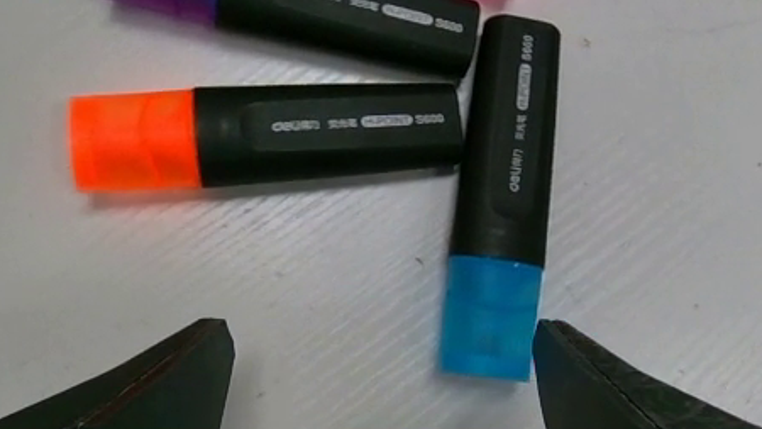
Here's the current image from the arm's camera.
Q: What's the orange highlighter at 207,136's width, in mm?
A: 25
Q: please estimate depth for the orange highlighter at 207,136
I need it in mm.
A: 173
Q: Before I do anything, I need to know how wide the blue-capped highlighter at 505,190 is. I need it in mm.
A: 25
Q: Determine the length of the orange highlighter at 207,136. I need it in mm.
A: 103
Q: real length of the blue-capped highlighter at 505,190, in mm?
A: 102
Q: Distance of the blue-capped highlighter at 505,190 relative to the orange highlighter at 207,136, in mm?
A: 81
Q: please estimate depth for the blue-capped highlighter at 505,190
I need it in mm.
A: 183
